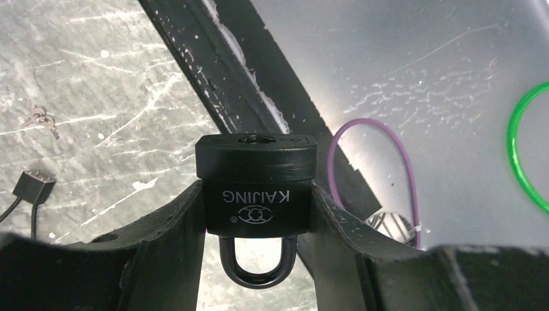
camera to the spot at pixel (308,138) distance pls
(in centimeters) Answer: 14.5 cm.
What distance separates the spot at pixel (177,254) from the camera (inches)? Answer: 3.6 in.
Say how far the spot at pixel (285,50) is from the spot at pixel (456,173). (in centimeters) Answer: 30.0 cm.
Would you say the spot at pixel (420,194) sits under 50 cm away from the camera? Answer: Yes.
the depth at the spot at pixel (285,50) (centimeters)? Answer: 37.5 cm.
